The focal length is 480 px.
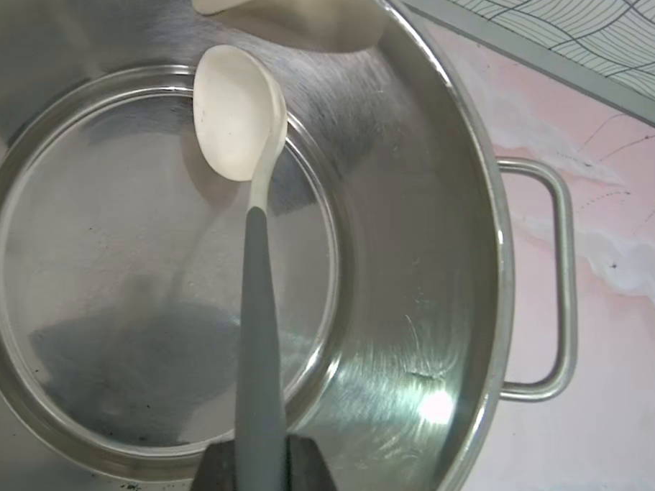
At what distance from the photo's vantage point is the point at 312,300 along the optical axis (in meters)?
0.364

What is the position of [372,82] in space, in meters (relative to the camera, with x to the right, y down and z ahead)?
(0.023, -0.083, 0.258)

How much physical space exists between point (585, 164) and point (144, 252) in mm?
396

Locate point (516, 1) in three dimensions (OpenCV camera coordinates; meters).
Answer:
(0.166, -0.205, 0.443)

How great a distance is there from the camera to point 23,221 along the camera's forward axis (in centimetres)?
29.2

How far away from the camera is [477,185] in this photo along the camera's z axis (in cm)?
23.3

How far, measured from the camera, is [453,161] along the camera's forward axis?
0.242 meters

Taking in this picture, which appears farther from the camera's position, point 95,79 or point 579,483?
point 579,483

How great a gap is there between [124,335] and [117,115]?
0.143m

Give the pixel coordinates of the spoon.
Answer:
(233, 112)

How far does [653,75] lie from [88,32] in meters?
0.514

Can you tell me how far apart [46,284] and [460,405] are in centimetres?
25.2

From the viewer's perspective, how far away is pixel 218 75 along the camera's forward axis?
0.901 ft

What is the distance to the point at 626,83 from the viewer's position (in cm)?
52.2

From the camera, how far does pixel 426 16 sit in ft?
1.440

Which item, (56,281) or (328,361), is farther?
(328,361)

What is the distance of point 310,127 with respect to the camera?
340 mm

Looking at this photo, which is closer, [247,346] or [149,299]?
[247,346]
